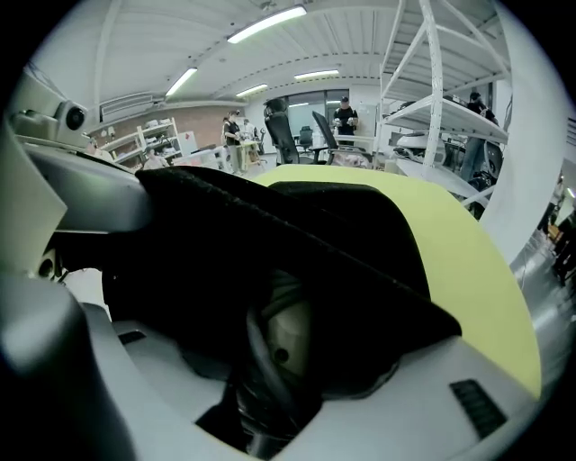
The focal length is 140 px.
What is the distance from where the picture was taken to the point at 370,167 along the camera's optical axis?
933 mm

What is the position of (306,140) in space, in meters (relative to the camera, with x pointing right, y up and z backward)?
(0.627, 3.565, -4.723)

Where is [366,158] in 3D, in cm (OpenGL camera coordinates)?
(58.4, 56.9, -89.0)

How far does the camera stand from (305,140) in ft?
15.510

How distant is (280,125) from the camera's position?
1120mm

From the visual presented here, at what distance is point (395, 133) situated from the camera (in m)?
3.143

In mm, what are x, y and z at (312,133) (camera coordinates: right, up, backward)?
(841, 3710, -4448)

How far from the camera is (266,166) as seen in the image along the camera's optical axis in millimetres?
3813

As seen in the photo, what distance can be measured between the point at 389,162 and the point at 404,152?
161.0cm

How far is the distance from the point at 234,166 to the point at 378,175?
138.87 inches

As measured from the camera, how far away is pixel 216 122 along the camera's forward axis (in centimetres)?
372.0

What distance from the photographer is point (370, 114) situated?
3311 millimetres

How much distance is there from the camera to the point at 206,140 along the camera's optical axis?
3647 millimetres

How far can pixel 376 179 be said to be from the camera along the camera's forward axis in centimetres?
32.8

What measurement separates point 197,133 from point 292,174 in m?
5.154
